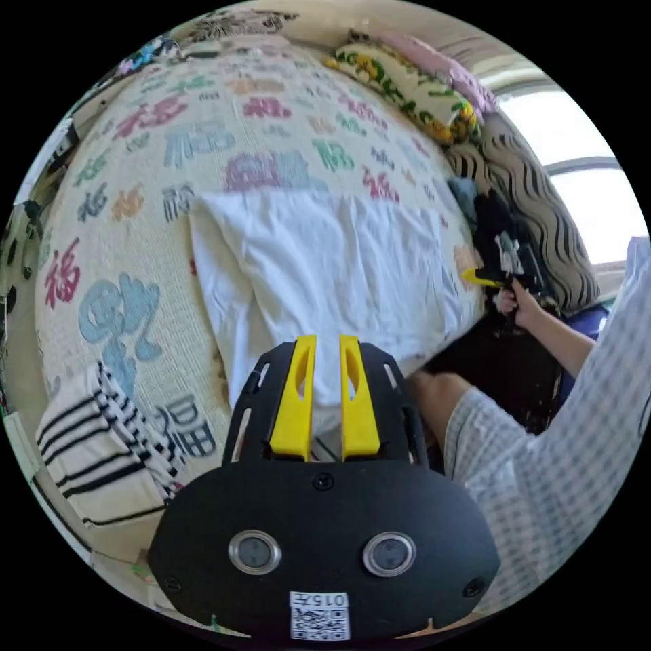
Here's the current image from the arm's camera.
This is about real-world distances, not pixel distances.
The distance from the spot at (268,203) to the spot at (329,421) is 0.39 m.
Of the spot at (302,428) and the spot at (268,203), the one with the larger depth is the spot at (268,203).
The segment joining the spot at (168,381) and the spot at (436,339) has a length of 0.58 m.
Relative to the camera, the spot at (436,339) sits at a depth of 0.47 m.
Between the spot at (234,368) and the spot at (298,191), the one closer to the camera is the spot at (234,368).
